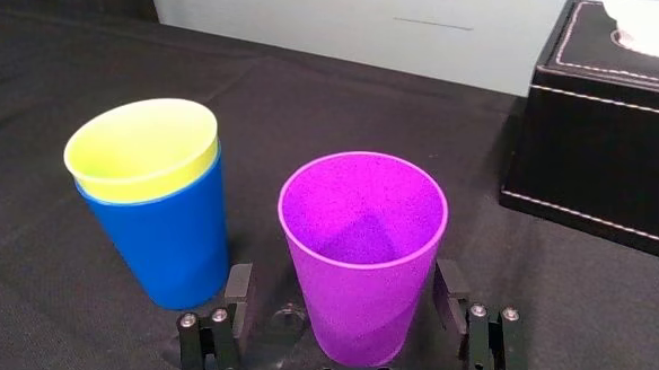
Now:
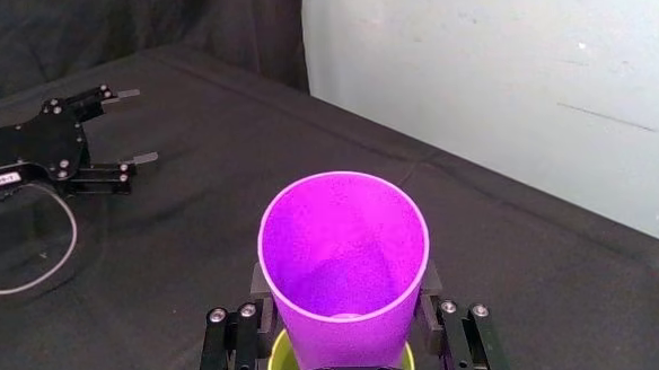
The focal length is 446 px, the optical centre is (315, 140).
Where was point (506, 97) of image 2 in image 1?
[350, 20]
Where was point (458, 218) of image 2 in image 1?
[298, 92]
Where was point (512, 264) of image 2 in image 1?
[346, 117]
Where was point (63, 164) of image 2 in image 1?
out of view
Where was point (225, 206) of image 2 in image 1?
[57, 115]
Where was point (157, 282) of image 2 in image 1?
out of view
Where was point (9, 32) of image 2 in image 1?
out of view
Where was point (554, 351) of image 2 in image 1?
hidden
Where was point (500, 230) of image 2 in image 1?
[336, 96]
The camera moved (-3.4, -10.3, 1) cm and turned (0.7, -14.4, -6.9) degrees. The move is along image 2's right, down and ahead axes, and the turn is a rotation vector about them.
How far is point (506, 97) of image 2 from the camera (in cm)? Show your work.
In image 1: (350, 20)
Lens distortion: small
With the camera's turn undone = (350, 20) rotated by (-0.7, 14.4, 6.9) degrees = (482, 31)
Shift in y = 31 - 97 = -66 px
Pixels from centre = 31 - 140 = -109 px
Depth = (focal length * move down - pixels from centre * move ahead) / shift = (446 * (-10.3) - (-109) * 1) / (-66) = (-4593.8 - (-109)) / (-66) = -4484.8 / (-66) = 68.0 cm
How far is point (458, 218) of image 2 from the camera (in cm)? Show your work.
In image 1: (298, 92)
Lens distortion: small
With the camera's turn undone = (298, 92) rotated by (-0.7, 14.4, 6.9) degrees = (417, 102)
Shift in y = 102 - 218 = -116 px
Pixels from centre = 102 - 140 = -38 px
Depth = (focal length * move down - pixels from centre * move ahead) / shift = (446 * (-10.3) - (-38) * 1) / (-116) = (-4593.8 - (-38)) / (-116) = -4555.8 / (-116) = 39.3 cm
